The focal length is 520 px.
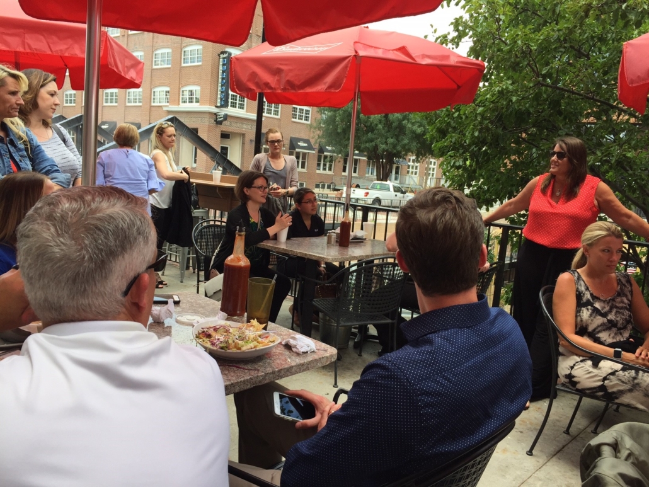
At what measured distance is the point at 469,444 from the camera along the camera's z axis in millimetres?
1168

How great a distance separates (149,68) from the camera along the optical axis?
1369 inches

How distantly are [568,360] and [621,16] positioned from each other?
14.7ft

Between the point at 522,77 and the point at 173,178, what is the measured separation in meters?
4.51

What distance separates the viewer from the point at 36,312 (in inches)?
40.6

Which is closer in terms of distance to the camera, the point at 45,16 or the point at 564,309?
the point at 45,16

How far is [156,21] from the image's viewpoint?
8.54 ft

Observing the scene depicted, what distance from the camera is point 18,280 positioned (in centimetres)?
158

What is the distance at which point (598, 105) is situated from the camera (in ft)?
22.3

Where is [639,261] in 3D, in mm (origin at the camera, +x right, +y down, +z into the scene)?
(3459, 201, 5691)

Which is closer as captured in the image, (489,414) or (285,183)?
(489,414)

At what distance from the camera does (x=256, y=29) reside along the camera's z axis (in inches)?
1335

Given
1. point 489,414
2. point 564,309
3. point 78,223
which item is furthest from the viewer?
point 564,309

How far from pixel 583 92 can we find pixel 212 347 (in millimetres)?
6366

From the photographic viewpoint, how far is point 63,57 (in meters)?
6.19

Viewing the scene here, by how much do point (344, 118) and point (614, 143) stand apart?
95.2 ft

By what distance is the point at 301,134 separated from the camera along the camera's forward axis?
1534 inches

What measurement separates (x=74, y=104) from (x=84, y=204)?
43034 millimetres

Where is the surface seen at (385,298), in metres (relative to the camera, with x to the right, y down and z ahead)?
(0.46, 0.41, 3.89)

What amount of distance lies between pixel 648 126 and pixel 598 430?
14.8 ft

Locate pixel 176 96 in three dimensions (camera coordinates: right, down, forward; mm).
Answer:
(-9692, -9630, 33969)

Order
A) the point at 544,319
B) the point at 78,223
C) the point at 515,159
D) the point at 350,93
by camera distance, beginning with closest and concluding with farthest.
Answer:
the point at 78,223, the point at 544,319, the point at 350,93, the point at 515,159

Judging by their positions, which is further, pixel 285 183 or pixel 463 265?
pixel 285 183
